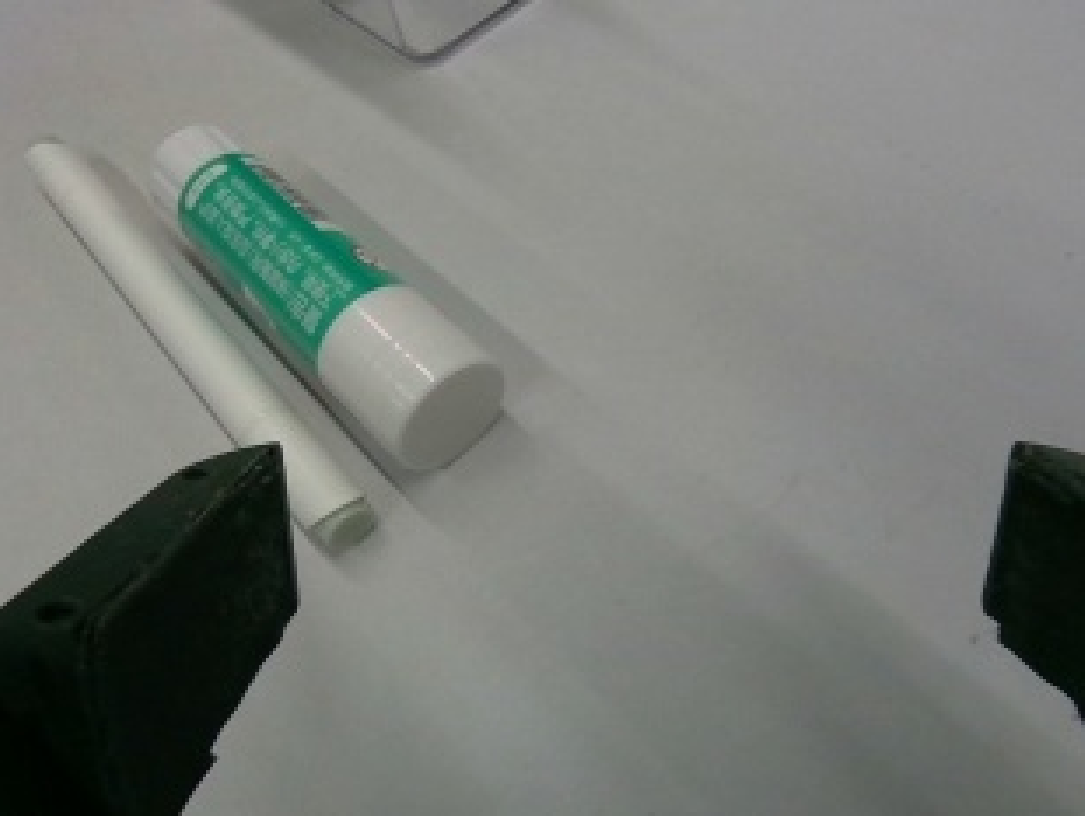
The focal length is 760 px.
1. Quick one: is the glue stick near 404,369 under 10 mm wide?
No
